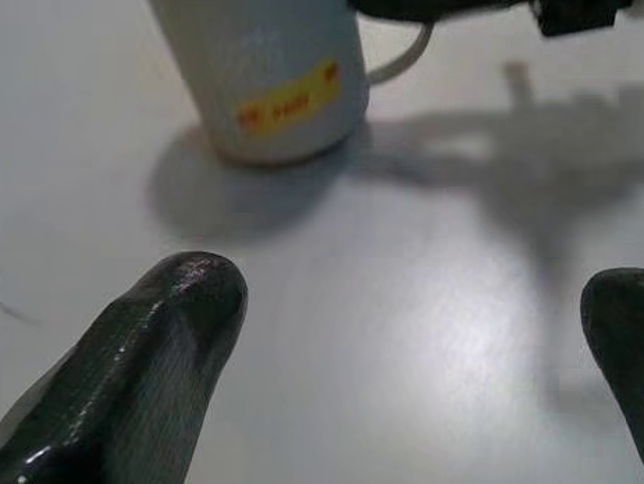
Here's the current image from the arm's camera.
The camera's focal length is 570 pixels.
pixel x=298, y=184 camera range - 25.2 centimeters
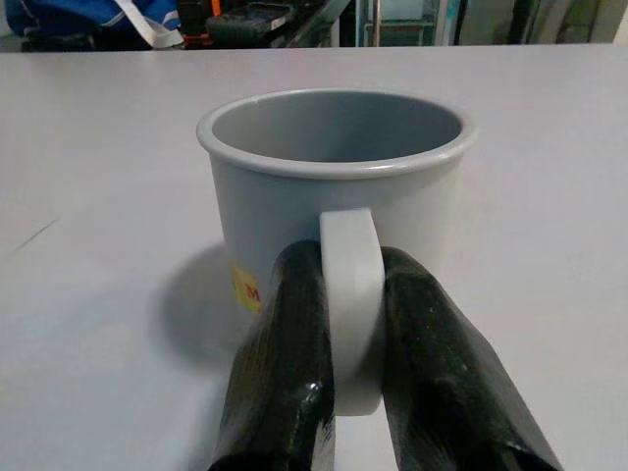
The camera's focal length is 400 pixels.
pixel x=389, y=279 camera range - 7.4 centimeters
